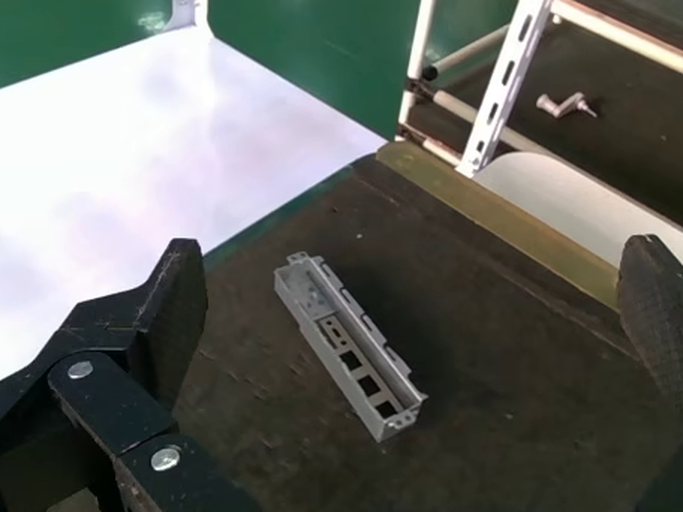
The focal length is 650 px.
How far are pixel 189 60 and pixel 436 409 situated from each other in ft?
2.029

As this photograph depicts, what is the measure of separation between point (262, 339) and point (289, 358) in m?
0.022

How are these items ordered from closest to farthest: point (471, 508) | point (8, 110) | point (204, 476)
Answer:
point (204, 476)
point (471, 508)
point (8, 110)

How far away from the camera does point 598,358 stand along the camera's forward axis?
0.429 meters

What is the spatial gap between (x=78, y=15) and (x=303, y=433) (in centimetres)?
68.1

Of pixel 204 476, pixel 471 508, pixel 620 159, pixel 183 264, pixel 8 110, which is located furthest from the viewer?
pixel 620 159

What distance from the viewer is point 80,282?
593 mm

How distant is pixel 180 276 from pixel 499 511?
10.91 inches

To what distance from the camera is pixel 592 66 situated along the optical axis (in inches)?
58.84

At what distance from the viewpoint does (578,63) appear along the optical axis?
149.4 cm

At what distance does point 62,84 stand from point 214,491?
0.789m

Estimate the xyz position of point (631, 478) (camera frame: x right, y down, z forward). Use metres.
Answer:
(0.168, 0.129, 0.374)

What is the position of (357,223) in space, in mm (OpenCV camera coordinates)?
(13, -25, 496)

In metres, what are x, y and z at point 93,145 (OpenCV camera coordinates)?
(-0.267, -0.120, 0.712)

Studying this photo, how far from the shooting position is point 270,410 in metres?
0.380

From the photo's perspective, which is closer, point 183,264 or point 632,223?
point 183,264

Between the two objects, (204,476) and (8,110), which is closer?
(204,476)

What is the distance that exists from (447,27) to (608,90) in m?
0.415

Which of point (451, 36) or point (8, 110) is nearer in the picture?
point (8, 110)

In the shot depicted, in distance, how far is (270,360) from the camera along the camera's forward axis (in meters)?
0.405

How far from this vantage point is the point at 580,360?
426 mm

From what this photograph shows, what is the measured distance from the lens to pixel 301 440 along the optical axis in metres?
0.370

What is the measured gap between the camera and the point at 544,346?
0.431 meters
